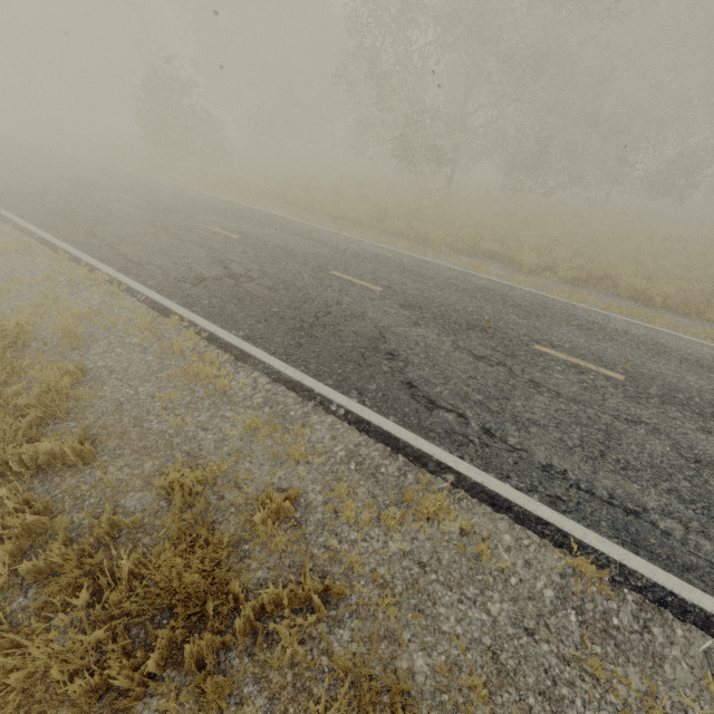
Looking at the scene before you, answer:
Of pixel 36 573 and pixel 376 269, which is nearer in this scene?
pixel 36 573

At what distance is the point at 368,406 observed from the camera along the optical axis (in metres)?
5.03

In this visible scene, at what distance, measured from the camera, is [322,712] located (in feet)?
7.59

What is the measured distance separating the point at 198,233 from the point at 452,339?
26.7 feet

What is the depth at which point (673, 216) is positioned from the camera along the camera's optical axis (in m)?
25.2

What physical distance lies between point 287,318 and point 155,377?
2.47m

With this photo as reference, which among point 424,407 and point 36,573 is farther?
point 424,407

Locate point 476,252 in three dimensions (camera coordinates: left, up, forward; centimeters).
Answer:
(-432, 376, 1287)

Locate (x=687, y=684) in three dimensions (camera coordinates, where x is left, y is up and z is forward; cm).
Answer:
(-266, -263, 287)

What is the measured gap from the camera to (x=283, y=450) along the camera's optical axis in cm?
443

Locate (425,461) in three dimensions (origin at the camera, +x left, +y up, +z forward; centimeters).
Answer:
(-84, -128, 439)

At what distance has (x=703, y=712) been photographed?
2711mm

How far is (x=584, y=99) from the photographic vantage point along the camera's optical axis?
20.2 metres

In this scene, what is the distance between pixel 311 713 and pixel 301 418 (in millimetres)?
2936

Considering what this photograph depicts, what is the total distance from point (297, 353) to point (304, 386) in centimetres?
83

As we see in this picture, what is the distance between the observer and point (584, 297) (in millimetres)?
10133

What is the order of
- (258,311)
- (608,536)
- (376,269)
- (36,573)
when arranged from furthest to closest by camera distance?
(376,269) → (258,311) → (608,536) → (36,573)

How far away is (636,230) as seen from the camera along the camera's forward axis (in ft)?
60.8

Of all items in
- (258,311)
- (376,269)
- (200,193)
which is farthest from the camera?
(200,193)

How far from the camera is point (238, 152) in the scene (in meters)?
30.2

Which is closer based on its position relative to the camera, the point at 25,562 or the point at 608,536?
the point at 25,562

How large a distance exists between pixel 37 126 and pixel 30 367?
3493cm
